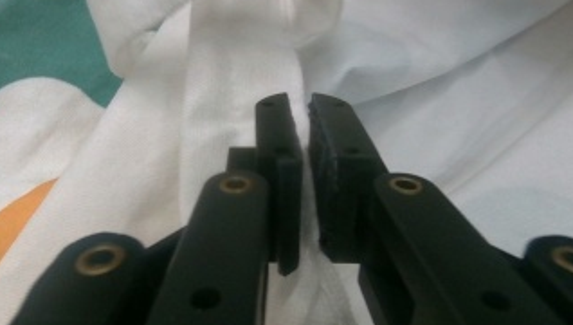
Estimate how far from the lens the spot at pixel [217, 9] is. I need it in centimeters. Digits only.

13.7

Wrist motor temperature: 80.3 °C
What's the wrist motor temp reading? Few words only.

80.3 °C

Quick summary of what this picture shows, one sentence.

Black gripper jaws are positioned around a fold of white cloth, with some green and orange areas at the left side.

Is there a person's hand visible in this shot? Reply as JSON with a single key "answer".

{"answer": "no"}

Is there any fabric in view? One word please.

Yes

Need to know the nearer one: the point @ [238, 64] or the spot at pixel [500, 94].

point @ [238, 64]

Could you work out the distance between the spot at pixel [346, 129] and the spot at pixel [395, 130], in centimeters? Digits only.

10.6

